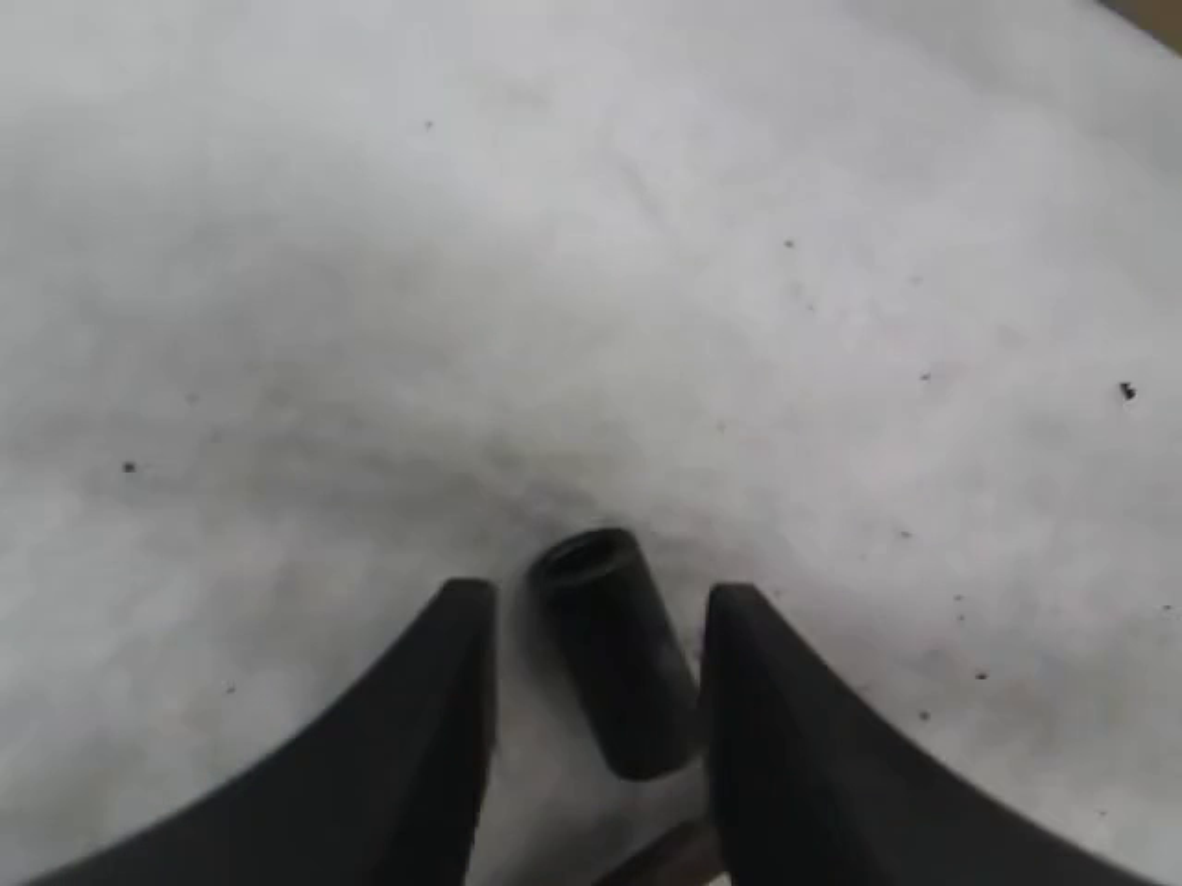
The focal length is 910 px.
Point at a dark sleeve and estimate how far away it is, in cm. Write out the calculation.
Pixel: (615, 650)
Edges: (567, 539), (670, 771)
Apparent size = √((670 - 567)² + (771 - 539)²) = 254 px
Real size ≈ 3.7 cm
Distance = focal length · real size / apparent size = 910 · 3.7 / 254 = 13.3 cm
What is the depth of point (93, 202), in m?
0.117
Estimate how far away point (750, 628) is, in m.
0.107
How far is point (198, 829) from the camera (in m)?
0.064
